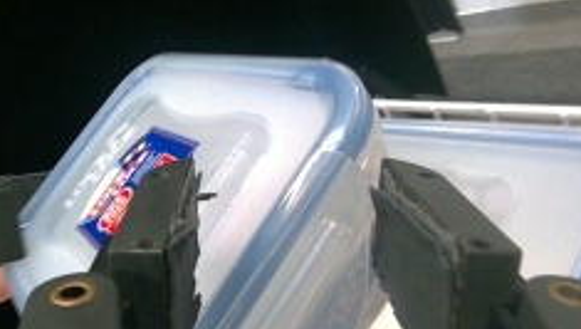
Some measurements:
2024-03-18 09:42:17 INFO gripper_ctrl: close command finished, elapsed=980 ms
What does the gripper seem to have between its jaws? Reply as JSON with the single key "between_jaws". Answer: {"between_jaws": "clear plastic container"}
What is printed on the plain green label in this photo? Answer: The label isn't green; it's blue, red and white.
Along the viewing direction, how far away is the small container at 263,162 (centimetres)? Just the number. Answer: 12.3
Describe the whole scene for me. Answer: A see-through plastic container with a bluish rim and a colourful label sits tilted between two black gripper jaws. To the right is another pale, translucent surface with a white rim along its top. The background is mostly black, with a patch of grey at the top right.
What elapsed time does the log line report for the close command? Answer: The close command took 980 ms.
